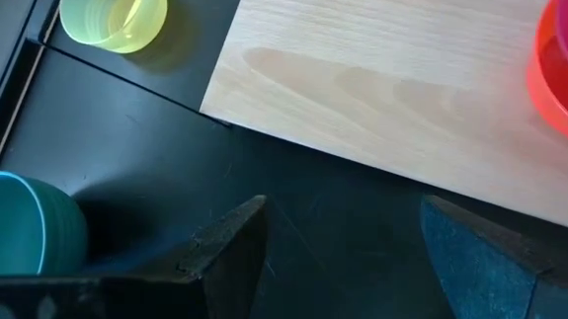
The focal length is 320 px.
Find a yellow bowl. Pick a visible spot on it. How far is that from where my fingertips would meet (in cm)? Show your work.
Where the fingertips would meet: at (346, 209), depth ≈ 11.0 cm
Yellow bowl: at (115, 9), depth ≈ 39.7 cm
Ahead = object depth − fingertip depth = 39.7 − 11.0 = 28.7 cm
Right of the fingertips ≈ -26.3 cm
Down from the fingertips ≈ -20.0 cm
Distance = √(ahead² + right² + down²) = √(28.7² + (-26.3)² + (-20.0)²) = 43.8 cm
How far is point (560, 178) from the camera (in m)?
0.207
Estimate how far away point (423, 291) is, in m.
0.258
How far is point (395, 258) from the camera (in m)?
0.268
